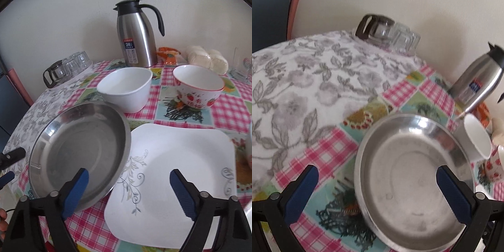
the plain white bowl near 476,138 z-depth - 0.297 m.
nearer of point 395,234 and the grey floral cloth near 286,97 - Point 395,234.
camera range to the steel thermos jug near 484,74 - 0.328 m.
